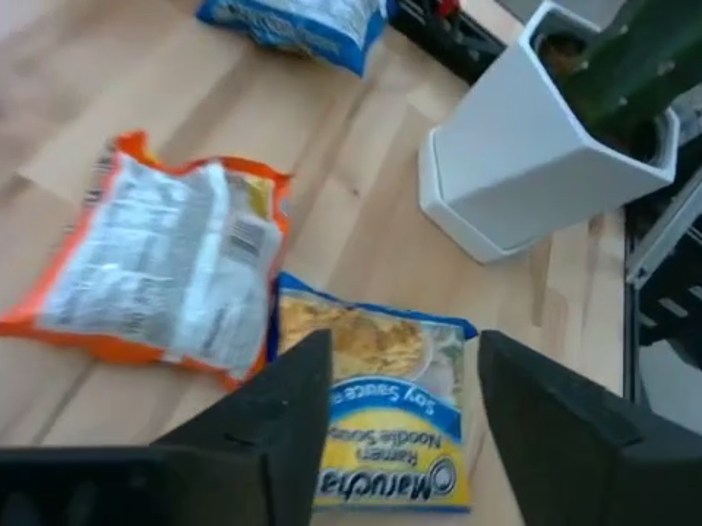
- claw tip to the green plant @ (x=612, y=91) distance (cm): 25.0
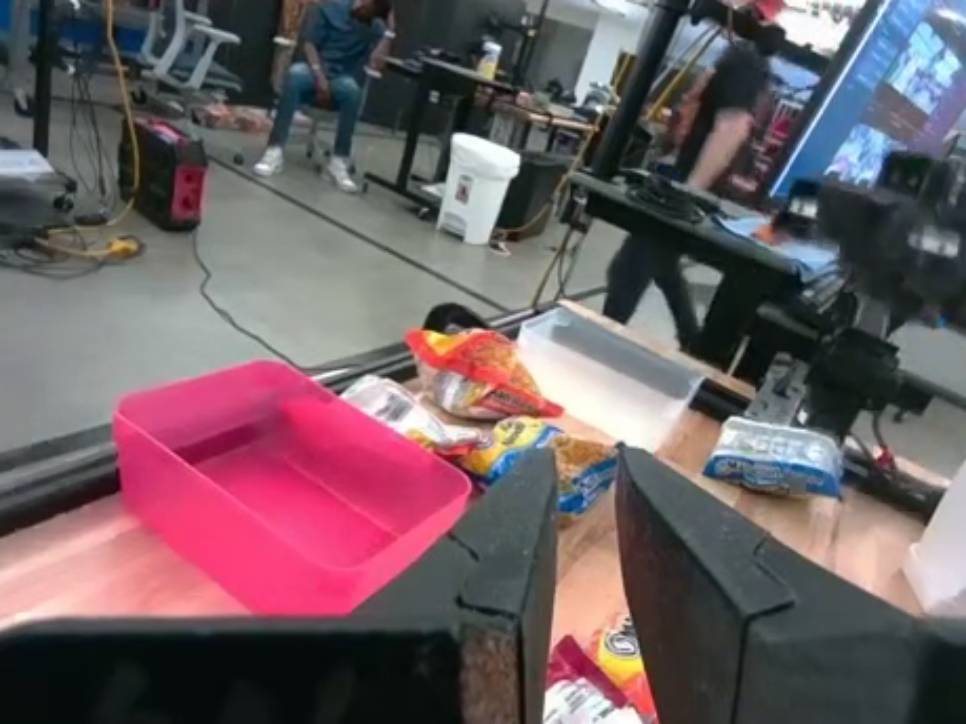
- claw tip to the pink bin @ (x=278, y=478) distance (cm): 41.1
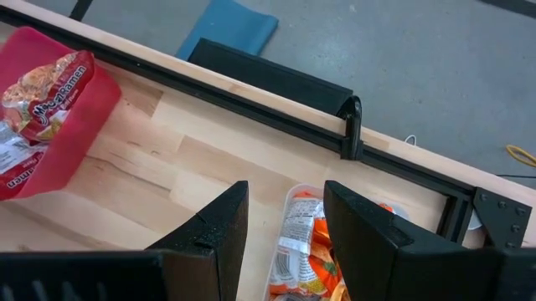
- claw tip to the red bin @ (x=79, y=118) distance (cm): 34.1
